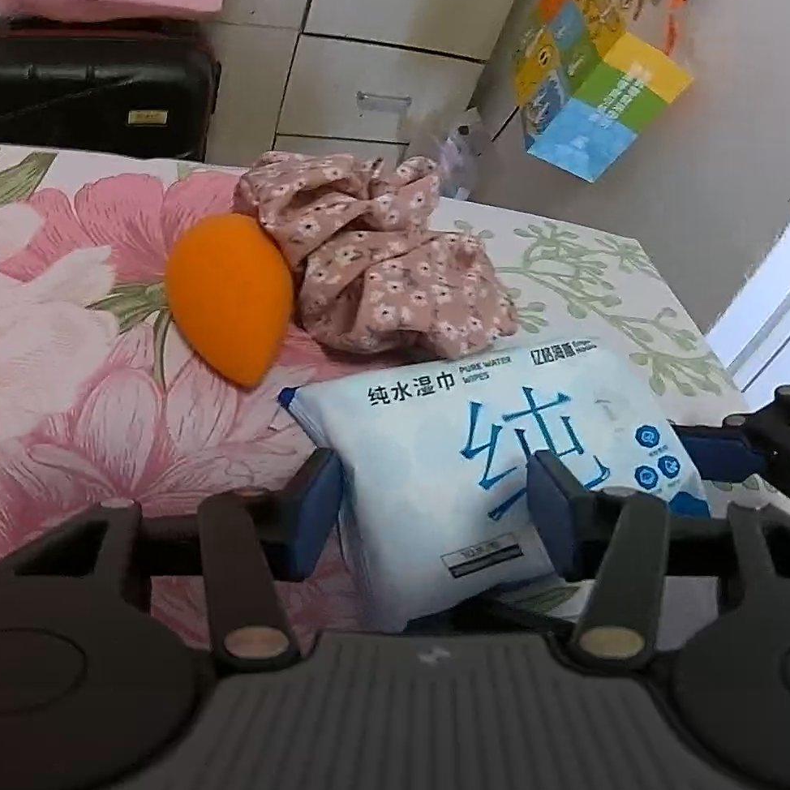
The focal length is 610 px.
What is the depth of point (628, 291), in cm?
30.6
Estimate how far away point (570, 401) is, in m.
0.182
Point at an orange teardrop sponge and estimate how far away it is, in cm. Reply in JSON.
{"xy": [226, 273], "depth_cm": 16.5}
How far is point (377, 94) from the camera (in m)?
0.984
